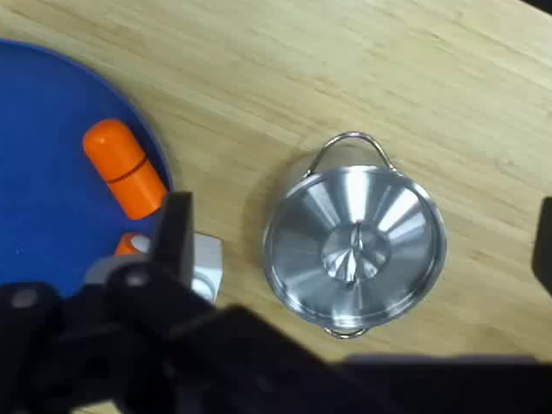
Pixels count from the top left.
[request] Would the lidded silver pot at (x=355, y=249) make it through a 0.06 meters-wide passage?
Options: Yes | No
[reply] No
